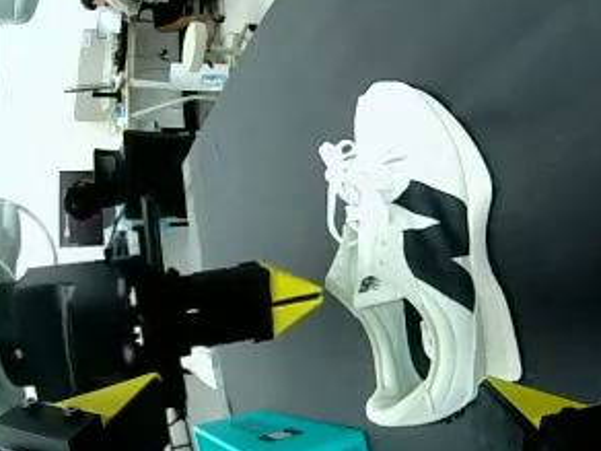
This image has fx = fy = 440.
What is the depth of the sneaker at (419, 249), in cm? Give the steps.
True span ≈ 12.0 cm
Edge pixels: (332, 264), (485, 239)
Span in the image = √((485 - 332)² + (264 - 239)²) = 155 px
Depth = focal length · true span / span in the image = 440 · 12.0 / 155 = 34.1 cm
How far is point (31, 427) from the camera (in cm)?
6.2
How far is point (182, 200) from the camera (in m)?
2.192
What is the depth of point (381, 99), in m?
0.369
